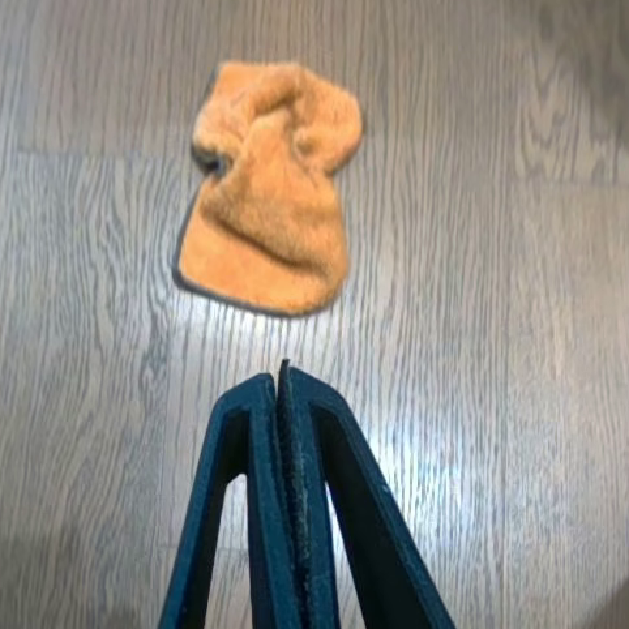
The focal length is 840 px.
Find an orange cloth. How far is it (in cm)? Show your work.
Pixel: (279, 127)
Edge pixels: (257, 308), (286, 63)
Apparent size = sqrt((286 - 257)^2 + (308 - 63)^2) = 247 px
Physical size: about 19.2 cm
Depth = focal length * physical size / apparent size = 840 * 19.2 / 247 = 65.3 cm
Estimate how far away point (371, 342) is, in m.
0.632
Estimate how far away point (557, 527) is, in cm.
61.7
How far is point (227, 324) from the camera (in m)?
0.633
